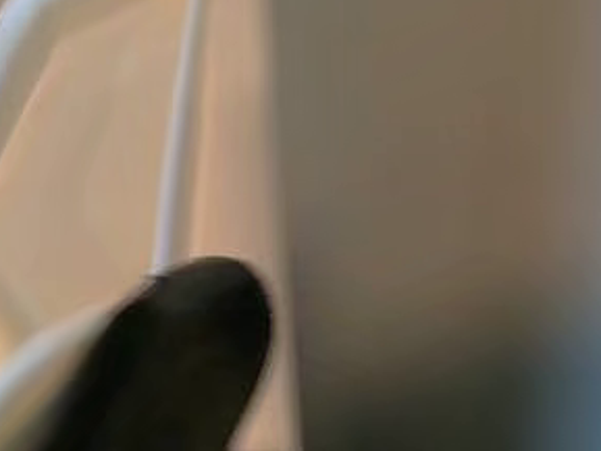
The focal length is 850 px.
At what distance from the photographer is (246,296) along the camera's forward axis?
8.4 centimetres

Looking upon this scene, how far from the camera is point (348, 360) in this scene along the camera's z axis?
6.2cm

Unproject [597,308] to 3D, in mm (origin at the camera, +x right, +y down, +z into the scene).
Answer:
(19, 5, 52)

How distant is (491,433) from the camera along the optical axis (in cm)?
5.7

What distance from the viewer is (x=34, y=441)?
0.066m

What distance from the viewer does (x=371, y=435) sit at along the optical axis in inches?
2.49

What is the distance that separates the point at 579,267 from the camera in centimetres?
5.1

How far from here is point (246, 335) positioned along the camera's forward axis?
0.270ft

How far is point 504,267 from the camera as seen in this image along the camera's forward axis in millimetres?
52

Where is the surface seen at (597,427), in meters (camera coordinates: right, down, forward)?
(0.020, 0.014, 0.055)

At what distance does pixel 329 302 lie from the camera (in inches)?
2.42
